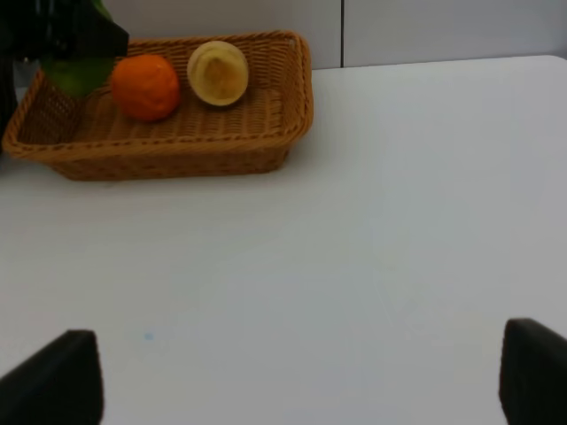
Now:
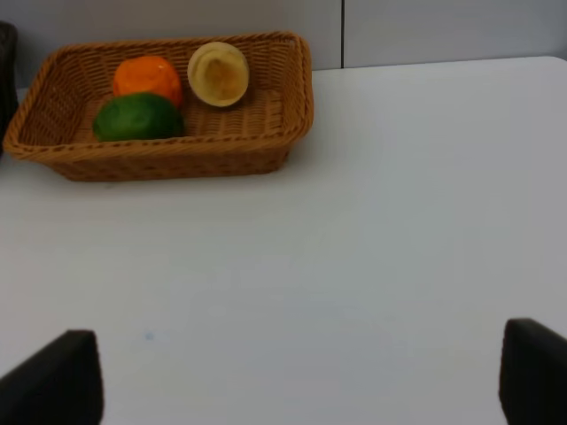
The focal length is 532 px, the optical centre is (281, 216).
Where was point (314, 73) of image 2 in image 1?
[313, 72]
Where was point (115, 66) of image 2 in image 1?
[113, 66]
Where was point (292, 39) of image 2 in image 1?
[292, 38]
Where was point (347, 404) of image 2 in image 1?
[347, 404]
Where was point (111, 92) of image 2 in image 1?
[109, 92]
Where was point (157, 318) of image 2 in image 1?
[156, 318]
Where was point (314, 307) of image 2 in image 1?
[313, 307]
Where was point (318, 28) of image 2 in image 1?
[318, 27]
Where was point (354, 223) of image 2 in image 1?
[354, 223]
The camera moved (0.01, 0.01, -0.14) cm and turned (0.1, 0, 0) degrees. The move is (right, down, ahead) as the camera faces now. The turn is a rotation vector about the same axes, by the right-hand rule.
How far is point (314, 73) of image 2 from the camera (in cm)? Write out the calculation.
Same point in image 1: (313, 72)
Lens distortion: small
Without the rotation = (313, 72) rotated by (-0.1, 0, 0) degrees = (313, 73)
Disparity in x = 313 − 314 = -1 px, too small to triangulate
Estimated depth ≈ 66.5 cm
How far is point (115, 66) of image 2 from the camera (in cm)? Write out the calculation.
Same point in image 1: (113, 66)
Lens distortion: small
Without the rotation = (113, 66) rotated by (-0.1, 0, 0) degrees = (113, 67)
Disparity in x = 113 − 115 = -2 px, too small to triangulate
Estimated depth ≈ 61.0 cm
